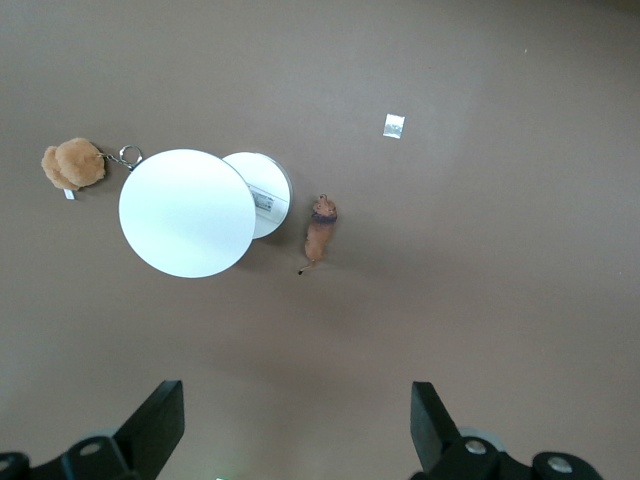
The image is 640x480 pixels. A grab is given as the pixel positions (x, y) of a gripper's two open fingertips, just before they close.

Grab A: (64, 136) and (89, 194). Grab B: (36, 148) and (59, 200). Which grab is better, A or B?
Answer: A

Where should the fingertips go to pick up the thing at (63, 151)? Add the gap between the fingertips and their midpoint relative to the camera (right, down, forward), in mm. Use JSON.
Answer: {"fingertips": [[67, 136], [88, 194]], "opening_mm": 83, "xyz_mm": [-345, -111, 541]}

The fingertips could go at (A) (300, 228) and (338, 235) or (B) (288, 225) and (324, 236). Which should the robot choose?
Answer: A

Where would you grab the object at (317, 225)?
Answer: [[301, 225], [338, 235]]

